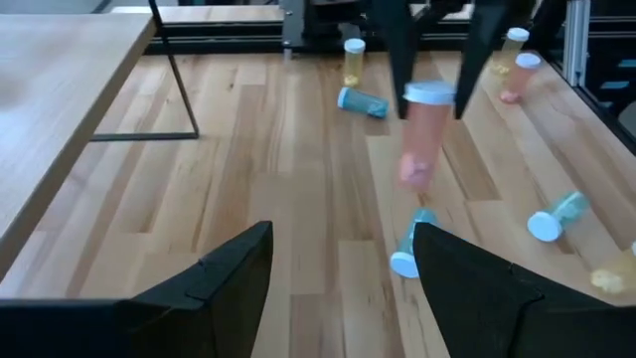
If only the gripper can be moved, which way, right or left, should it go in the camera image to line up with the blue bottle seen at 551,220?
right

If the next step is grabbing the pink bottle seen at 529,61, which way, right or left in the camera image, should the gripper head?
right

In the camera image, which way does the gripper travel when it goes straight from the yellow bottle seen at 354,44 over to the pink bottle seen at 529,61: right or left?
right

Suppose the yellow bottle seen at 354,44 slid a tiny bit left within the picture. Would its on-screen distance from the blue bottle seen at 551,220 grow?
yes

